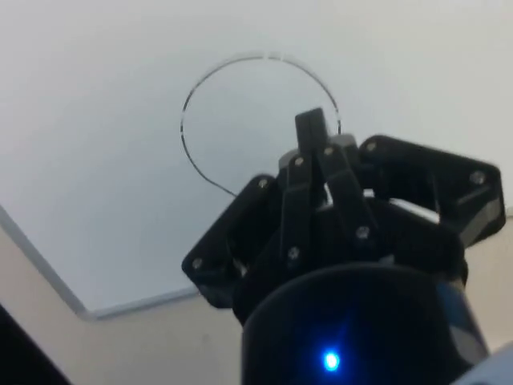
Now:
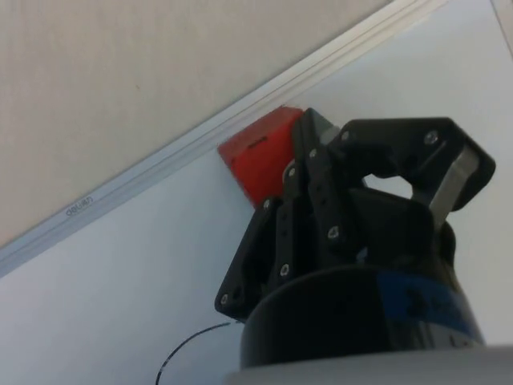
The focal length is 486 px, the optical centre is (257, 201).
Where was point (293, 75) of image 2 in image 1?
out of view
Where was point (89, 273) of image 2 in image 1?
out of view
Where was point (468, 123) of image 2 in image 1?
out of view
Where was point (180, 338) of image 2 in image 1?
[216, 64]
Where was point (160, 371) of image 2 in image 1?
[190, 94]
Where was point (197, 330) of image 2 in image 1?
[232, 60]
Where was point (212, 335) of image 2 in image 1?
[244, 68]
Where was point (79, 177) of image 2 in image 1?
out of view
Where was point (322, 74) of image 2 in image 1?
out of view
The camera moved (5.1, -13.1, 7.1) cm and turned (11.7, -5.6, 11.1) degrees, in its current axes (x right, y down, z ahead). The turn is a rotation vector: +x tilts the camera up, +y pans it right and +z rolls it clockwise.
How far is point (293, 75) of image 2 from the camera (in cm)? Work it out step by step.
Match in image 1: out of view, so can't triangulate
Depth by eye ~ 29.6 cm
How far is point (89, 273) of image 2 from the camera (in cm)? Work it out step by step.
Match in image 1: out of view, so can't triangulate
Depth by eye ~ 35.5 cm
